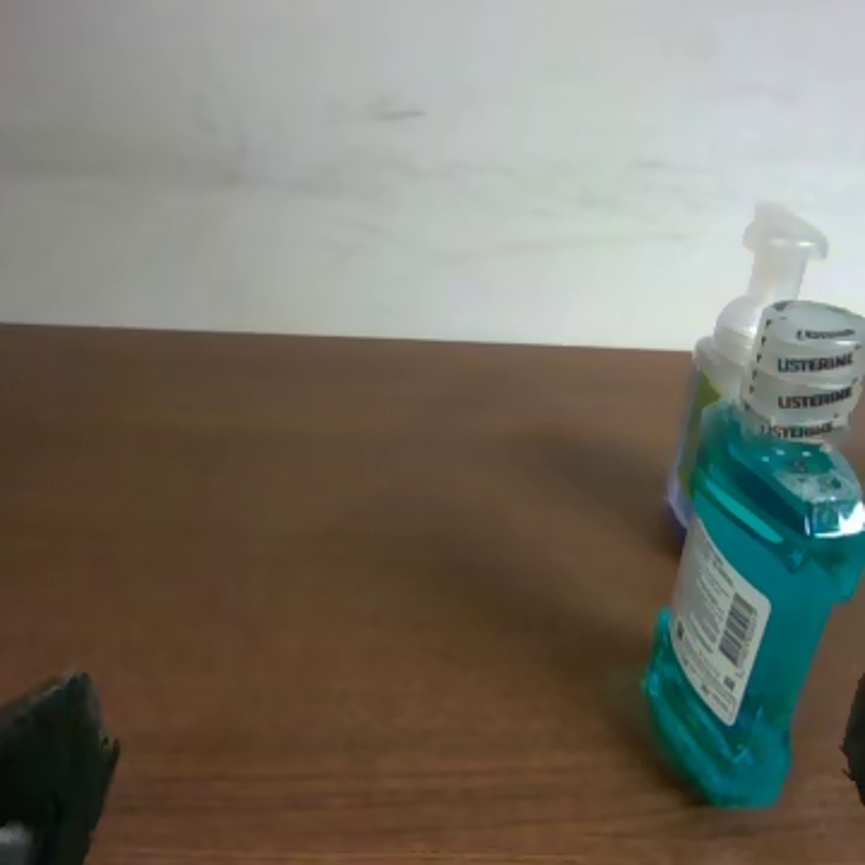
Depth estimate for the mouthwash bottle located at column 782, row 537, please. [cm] Approx. 22.5 cm.
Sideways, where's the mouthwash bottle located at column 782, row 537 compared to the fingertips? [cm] Right by 8.6 cm.
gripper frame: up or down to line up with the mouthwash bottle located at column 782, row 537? Down.
